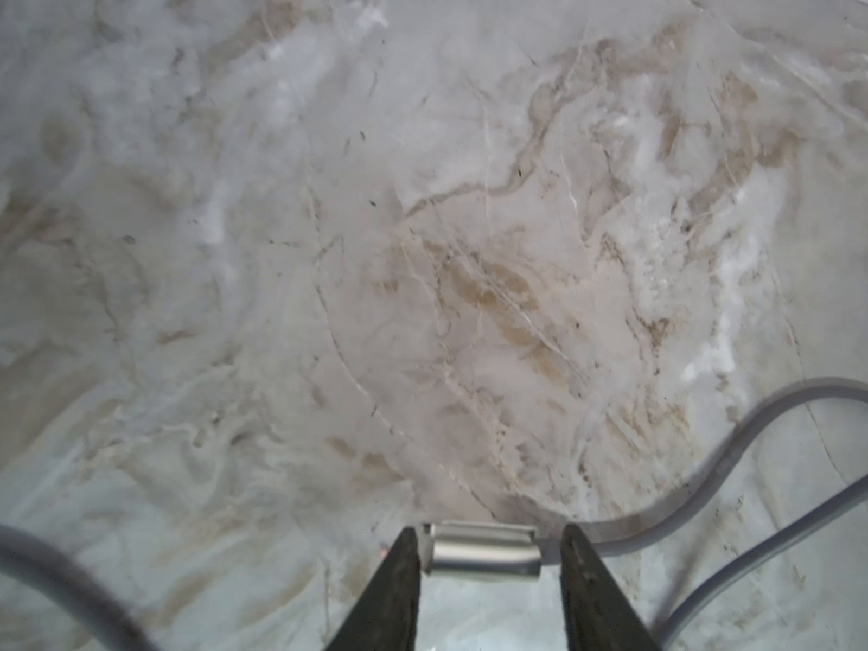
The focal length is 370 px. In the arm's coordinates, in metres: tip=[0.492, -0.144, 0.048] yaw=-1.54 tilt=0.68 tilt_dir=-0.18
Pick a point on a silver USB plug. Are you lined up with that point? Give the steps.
Silver USB plug: at (485, 555)
Where the gripper would land, going straight down: (489, 545)
Gap right in the picture ~ -0.002 m
Gap up in the picture ~ 0.000 m
Picture right, in the arm's axes = (cos(yaw), sin(yaw)) = (cos(-1.54), sin(-1.54)) = (0.031, -1.000)
Picture up, in the arm's axes = (-sin(yaw), cos(yaw)) = (1.000, 0.031)
Move = gap right * picture right + gap up * picture up = -0.002 * (0.031, -1.000) + 0.000 * (1.000, 0.031) = (0.000, 0.002) m
Goal = tip + move = (0.492, -0.144) + (0.000, 0.002) = (0.492, -0.142) m
Length of the move = sqrt(0.000**2 + 0.002**2) = 0.002 m
Lined up (within 0.02 m)? 0.002 < 0.02, so yes
